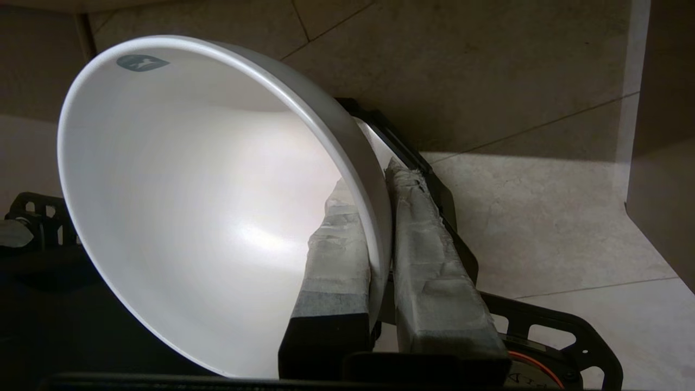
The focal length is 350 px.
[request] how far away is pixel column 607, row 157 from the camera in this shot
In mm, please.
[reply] 603
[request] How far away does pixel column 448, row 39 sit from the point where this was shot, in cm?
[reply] 64.8
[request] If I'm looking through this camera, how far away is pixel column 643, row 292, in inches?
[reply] 25.5
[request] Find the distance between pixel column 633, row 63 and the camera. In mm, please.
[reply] 546
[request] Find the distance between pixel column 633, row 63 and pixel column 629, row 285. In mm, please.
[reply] 403
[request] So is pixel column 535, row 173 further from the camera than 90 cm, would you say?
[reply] no
